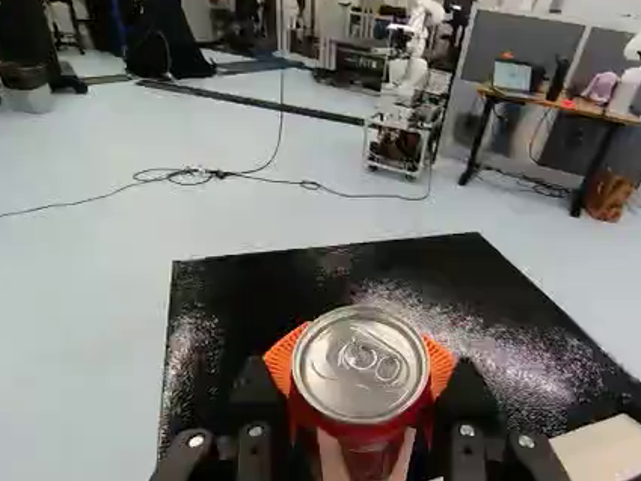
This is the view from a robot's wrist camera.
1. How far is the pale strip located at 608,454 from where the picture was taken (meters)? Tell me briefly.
It's about 0.27 meters away.
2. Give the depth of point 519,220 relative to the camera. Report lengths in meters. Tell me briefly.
2.51 meters, roughly.
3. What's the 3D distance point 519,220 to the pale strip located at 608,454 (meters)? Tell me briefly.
Estimated: 2.56 meters.
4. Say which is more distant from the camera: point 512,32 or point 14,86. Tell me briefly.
Point 14,86, I'd say.
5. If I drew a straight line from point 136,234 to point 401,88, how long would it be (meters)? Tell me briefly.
About 2.03 meters apart.
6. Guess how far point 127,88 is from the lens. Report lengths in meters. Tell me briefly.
It's roughly 4.77 meters from the lens.
